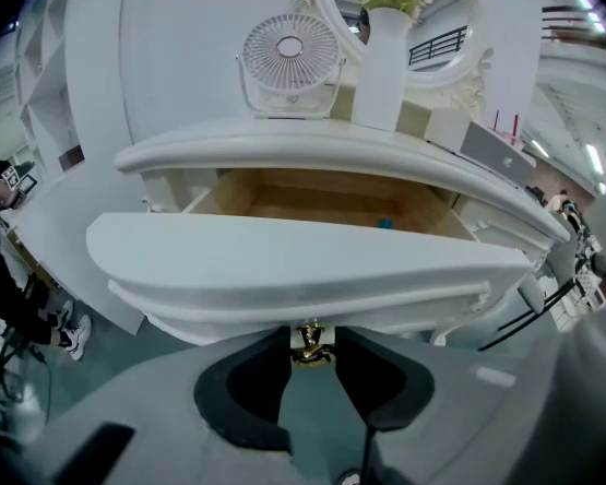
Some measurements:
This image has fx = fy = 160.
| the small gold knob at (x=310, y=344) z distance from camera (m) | 0.091 |
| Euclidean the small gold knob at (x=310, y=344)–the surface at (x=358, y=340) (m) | 0.033 |
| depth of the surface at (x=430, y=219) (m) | 0.209 |
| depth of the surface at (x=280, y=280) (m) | 0.076 |
